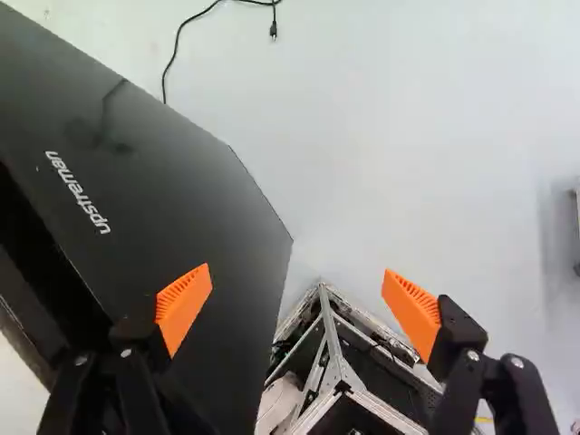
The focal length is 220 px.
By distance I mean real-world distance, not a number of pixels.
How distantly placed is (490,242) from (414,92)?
698 millimetres

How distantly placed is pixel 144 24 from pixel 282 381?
1.350 meters

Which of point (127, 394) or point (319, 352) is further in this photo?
point (319, 352)

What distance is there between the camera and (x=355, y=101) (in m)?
0.852

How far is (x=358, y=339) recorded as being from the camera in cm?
60.8

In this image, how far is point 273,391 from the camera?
559 millimetres

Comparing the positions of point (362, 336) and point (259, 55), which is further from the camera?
point (259, 55)

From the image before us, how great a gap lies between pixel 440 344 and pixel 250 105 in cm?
96.4

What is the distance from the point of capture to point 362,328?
867 millimetres

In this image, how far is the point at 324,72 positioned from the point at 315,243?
675 millimetres

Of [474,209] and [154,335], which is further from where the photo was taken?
[474,209]

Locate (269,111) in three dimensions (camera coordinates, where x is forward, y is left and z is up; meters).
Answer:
(0.862, 0.116, 0.462)

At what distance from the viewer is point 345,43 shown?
32.37 inches

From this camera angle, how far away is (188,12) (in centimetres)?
81.1

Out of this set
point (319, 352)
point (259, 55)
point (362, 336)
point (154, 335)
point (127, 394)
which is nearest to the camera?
point (127, 394)

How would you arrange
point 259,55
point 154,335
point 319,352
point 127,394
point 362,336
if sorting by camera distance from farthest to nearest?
point 259,55
point 362,336
point 319,352
point 154,335
point 127,394

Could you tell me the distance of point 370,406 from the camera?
0.388 metres

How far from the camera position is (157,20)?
816mm

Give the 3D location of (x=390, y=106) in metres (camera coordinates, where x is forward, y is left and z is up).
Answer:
(0.853, -0.361, 0.480)

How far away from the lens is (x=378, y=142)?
2.863 ft

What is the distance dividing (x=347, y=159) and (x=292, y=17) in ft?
1.888

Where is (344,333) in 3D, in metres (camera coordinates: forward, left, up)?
(0.602, -0.127, -0.293)

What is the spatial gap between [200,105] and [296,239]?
2.185 ft
